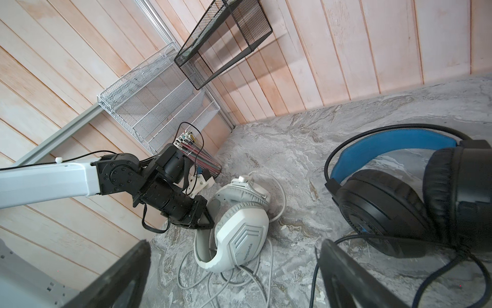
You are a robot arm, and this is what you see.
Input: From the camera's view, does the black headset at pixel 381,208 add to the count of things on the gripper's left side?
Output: no
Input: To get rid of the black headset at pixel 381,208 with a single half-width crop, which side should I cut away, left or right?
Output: right
